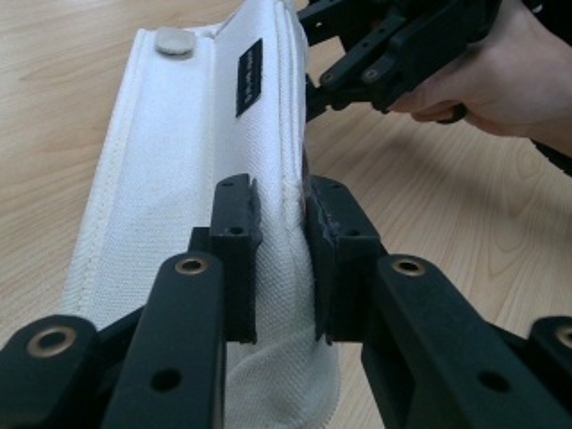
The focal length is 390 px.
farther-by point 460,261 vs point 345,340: 6.3 in
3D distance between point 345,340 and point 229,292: 1.2 in
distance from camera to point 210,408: 1.8 in
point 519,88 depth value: 8.7 in
